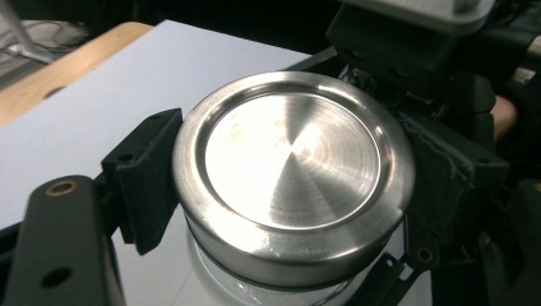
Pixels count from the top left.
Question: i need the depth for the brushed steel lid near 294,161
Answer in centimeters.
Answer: 8.5 centimeters

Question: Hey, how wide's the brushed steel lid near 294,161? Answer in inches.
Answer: 2.7 inches

